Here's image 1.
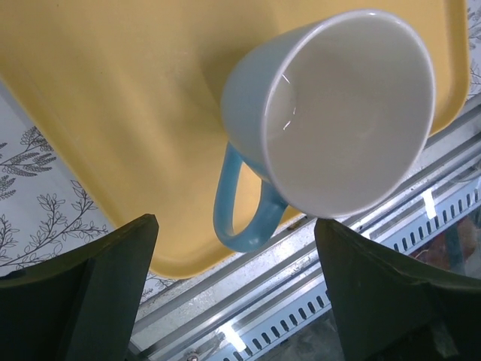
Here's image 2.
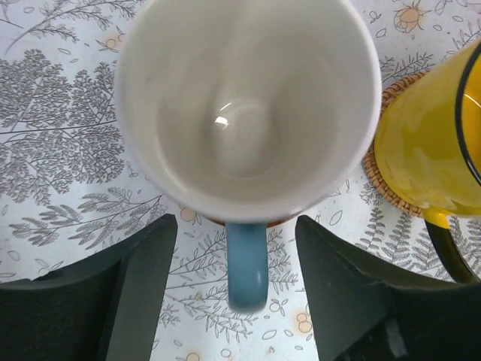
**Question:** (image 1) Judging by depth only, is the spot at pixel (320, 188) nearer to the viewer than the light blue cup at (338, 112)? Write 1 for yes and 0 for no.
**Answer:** 1

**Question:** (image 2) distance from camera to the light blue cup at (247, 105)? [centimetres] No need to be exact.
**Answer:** 15 centimeters

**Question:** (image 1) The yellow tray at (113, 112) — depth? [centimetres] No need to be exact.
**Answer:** 18 centimeters

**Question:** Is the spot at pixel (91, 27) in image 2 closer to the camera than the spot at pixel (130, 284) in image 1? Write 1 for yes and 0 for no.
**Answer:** 0

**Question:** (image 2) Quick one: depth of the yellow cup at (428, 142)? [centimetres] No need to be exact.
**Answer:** 13 centimeters

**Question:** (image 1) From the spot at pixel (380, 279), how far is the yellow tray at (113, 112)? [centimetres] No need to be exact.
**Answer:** 17 centimeters

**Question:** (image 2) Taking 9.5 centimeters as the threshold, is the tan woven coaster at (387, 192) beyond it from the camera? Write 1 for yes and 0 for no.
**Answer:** 1

